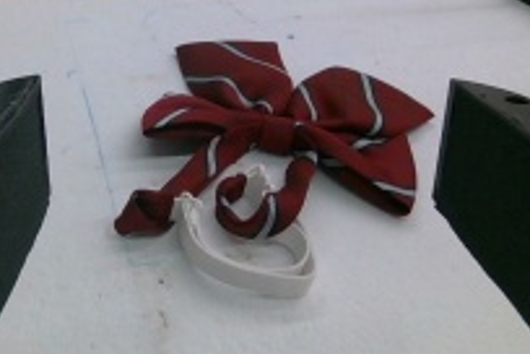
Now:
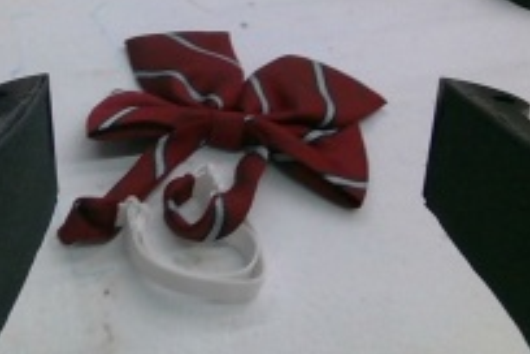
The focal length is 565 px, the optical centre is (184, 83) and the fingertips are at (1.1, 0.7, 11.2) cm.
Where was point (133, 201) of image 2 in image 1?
[188, 196]
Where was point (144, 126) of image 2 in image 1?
[197, 126]
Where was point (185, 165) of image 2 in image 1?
[236, 165]
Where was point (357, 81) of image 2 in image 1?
[405, 94]
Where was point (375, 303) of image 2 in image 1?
[424, 306]
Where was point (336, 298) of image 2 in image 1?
[385, 299]
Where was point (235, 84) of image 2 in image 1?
[284, 92]
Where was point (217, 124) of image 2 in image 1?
[267, 128]
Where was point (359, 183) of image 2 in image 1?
[408, 191]
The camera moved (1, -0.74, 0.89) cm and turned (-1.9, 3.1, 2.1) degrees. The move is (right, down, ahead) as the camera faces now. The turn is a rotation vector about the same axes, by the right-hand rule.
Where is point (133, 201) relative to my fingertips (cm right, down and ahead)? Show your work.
Same point in image 1: (188, 196)
Lens distortion: small
Without the rotation = (188, 196) rotated by (1.9, -3.1, -2.1) degrees = (161, 177)
Shift in x = 161 − 133 = 28 px
Pixels from centre = 161 − 184 = -23 px
Depth = (focal length × move right − pixels from centre × move ahead) / shift = (565 × 1 − (-23) × 0.89) / 28 = (565 − (-20.47)) / 28 = 585.47 / 28 = 20.9 cm
Right of the camera = (x − centre x) × depth / focal length = (133 − 184) × 20.9 / 565 = -1.9 cm
Down from the camera = (y − centre y) × depth / focal length = (201 − 83) × 20.9 / 565 = 4.4 cm
Offset = (right, down, depth) − fingertips = (-1.9, 4.4, 20.9) − (1.1, 0.7, 11.2) = (-3.0, 3.7, 9.7) cm
Between the fingers? no
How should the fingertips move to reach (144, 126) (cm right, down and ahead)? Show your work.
Same point in image 1: (197, 126)
Lens distortion: small
Without the rotation = (197, 126) rotated by (1.9, -3.1, -2.1) degrees = (168, 107)
Shift in x = 168 − 144 = 24 px
Pixels from centre = 168 − 184 = -16 px
Depth = (focal length × move right − pixels from centre × move ahead) / shift = (565 × 1 − (-16) × 0.89) / 24 = (565 − (-14.24)) / 24 = 579.24 / 24 = 24.1 cm
Right of the camera = (x − centre x) × depth / focal length = (144 − 184) × 24.1 / 565 = -1.7 cm
Down from the camera = (y − centre y) × depth / focal length = (126 − 83) × 24.1 / 565 = 1.8 cm
Offset = (right, down, depth) − fingertips = (-1.7, 1.8, 24.1) − (1.1, 0.7, 11.2) = (-2.8, 1.1, 12.9) cm
Between the fingers? no
